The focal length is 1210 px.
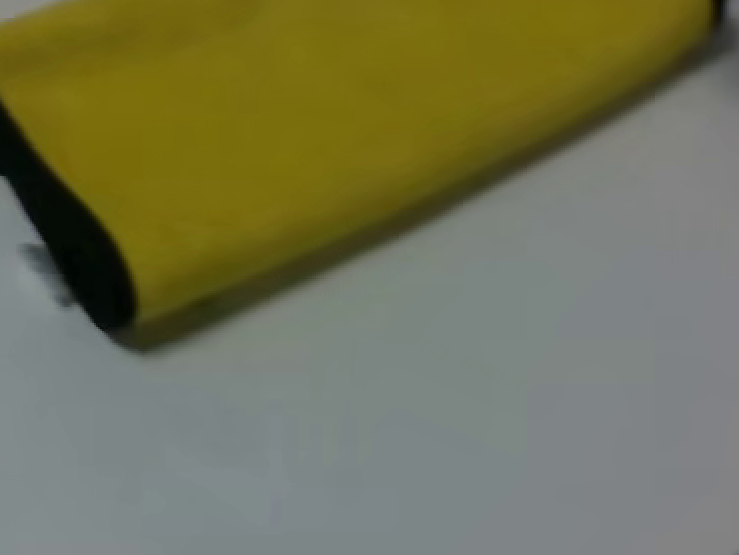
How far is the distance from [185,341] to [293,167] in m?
0.065

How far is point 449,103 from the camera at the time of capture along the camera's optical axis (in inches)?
15.92

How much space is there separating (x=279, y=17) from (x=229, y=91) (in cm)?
3.7

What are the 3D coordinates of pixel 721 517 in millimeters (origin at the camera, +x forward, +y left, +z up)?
(358, -101, -69)

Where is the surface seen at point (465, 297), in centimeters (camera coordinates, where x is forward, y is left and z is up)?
(38.9, -3.0, -0.6)

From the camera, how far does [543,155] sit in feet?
1.402

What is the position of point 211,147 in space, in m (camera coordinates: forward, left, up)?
(0.382, 0.050, 0.041)

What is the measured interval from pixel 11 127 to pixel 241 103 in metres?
0.073

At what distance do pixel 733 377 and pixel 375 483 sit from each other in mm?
120

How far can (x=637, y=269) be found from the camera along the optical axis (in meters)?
0.405

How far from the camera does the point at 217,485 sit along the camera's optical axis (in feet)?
1.123

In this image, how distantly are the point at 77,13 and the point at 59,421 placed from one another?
0.138 meters

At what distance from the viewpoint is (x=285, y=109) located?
395 mm

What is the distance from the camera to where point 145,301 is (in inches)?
13.93

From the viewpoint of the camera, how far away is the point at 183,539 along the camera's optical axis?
33.3cm

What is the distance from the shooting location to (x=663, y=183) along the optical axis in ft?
1.404

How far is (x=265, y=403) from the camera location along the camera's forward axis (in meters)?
0.358

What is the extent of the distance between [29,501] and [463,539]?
0.122 m
